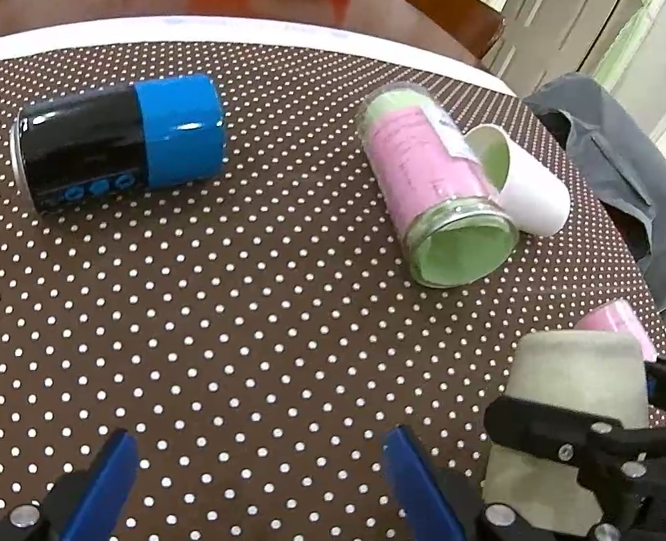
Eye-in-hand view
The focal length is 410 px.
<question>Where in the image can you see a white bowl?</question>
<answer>I can't spot any white bowl.</answer>
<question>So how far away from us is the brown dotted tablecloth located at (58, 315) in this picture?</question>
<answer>Roughly 0.167 meters.</answer>
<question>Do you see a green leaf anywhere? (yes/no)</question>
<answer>No.</answer>
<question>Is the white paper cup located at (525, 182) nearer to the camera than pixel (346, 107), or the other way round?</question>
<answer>The white paper cup located at (525, 182).</answer>
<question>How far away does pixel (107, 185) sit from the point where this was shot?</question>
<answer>Roughly 0.188 meters.</answer>
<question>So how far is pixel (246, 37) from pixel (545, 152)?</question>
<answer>Roughly 0.381 meters.</answer>
